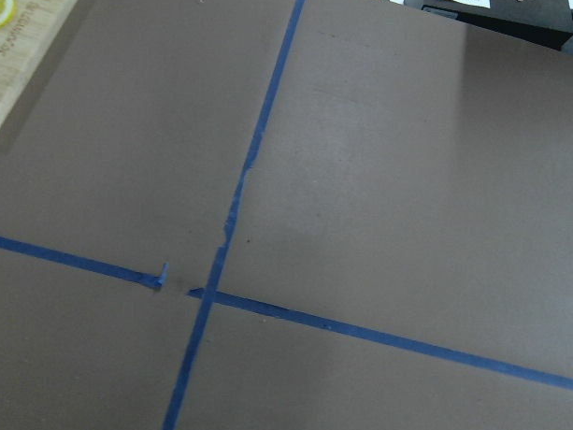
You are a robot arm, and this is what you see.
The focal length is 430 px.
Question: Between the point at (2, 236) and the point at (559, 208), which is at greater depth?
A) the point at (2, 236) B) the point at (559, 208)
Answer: B) the point at (559, 208)

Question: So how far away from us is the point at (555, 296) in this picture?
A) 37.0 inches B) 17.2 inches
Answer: B) 17.2 inches

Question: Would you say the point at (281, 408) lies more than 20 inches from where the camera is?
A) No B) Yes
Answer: A) No

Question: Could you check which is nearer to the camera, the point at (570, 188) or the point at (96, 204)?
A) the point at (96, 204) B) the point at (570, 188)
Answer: A) the point at (96, 204)

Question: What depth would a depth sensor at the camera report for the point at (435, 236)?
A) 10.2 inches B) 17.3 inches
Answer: B) 17.3 inches

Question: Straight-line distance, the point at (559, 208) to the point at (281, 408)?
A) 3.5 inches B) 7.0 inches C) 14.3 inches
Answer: C) 14.3 inches

